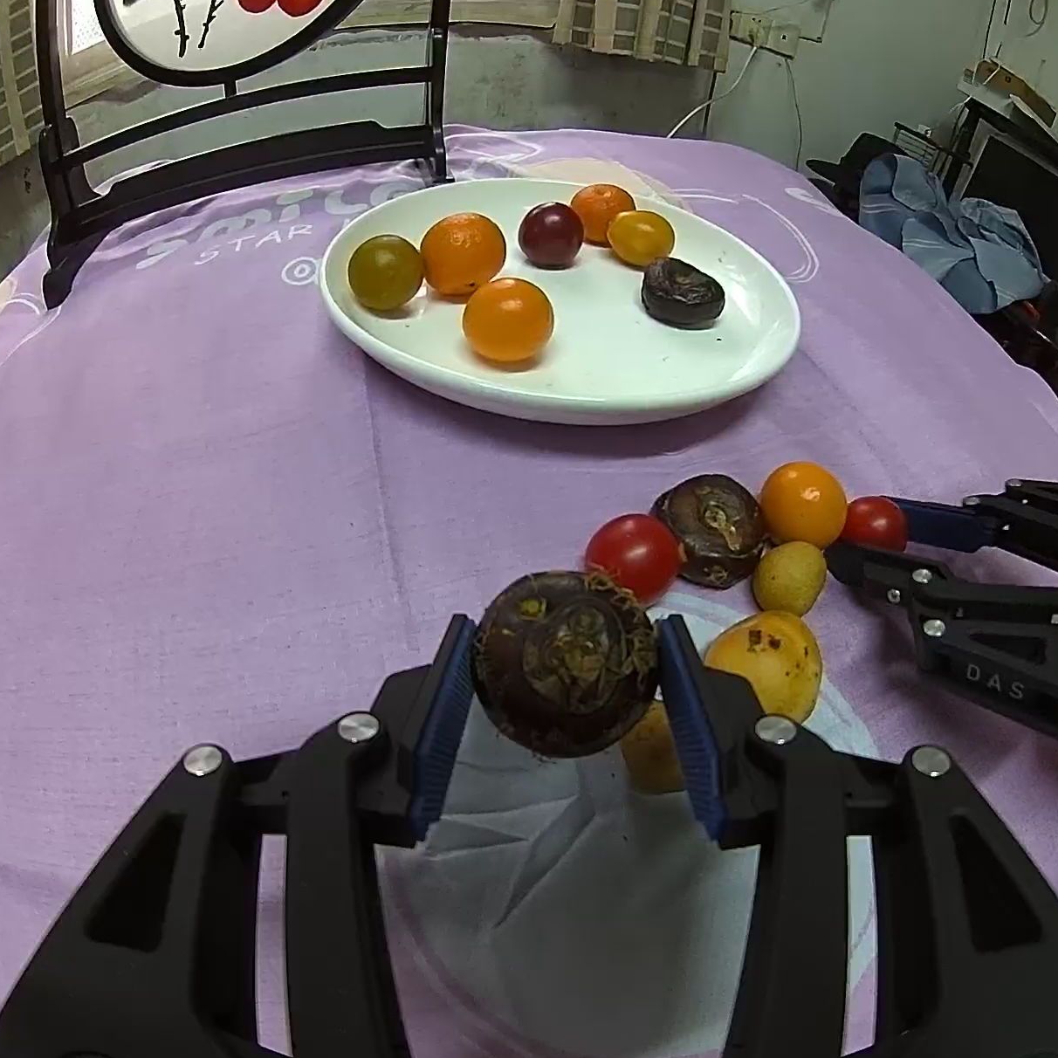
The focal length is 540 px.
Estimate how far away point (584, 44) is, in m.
0.692
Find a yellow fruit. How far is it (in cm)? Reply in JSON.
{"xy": [790, 576], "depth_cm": 16.5}
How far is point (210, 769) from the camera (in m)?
0.060
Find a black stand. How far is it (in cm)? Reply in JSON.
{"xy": [422, 139], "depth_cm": 36.7}
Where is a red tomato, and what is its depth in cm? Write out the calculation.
Position in the image: (635, 548)
Opposite edges: (600, 528), (674, 578)
Apparent size = sqrt((674 - 600)**2 + (578 - 528)**2) = 89 px
Physical size ~ 2.8 cm
Distance from the camera = focal length * physical size / apparent size = 540 * 2.8 / 89 = 17.0 cm
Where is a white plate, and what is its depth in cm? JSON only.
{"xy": [610, 363], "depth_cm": 24.7}
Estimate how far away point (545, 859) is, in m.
0.120
